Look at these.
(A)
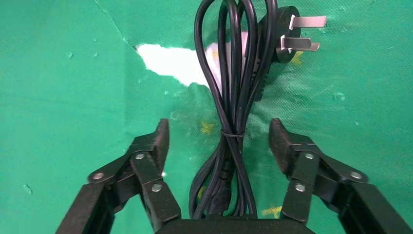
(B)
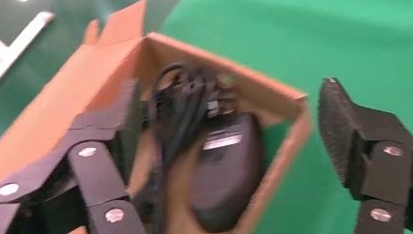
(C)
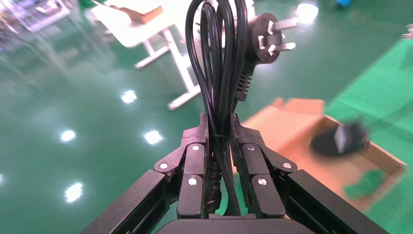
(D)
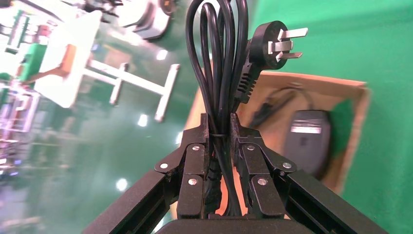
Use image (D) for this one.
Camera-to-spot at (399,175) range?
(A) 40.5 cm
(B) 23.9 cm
B
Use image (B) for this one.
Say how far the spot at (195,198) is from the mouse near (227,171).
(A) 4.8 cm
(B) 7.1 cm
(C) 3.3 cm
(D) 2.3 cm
C
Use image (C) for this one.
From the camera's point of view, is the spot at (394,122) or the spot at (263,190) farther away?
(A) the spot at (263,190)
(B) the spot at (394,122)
B
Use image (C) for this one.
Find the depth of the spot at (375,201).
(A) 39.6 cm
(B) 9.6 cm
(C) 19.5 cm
A
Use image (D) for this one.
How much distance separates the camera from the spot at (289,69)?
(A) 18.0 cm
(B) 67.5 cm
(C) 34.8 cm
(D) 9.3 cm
C
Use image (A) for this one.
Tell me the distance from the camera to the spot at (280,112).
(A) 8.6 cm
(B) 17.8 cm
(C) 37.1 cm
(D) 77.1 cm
B
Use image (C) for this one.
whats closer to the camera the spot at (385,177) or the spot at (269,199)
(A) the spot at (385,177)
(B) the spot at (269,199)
B
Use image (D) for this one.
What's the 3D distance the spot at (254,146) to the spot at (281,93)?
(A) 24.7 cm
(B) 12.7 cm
A
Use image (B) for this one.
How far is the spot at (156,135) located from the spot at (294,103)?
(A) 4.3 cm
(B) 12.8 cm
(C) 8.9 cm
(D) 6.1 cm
B
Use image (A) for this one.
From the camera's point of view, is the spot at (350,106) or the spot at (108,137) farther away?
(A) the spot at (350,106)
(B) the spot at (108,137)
B
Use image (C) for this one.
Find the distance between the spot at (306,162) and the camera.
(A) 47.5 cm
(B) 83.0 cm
A
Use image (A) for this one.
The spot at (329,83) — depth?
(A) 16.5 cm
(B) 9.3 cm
A
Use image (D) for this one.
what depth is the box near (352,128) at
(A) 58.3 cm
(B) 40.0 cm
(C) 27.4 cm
C
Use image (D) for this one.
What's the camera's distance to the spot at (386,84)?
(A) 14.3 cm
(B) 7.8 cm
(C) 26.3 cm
C
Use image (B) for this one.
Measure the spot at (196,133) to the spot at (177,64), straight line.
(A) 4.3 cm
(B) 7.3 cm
B
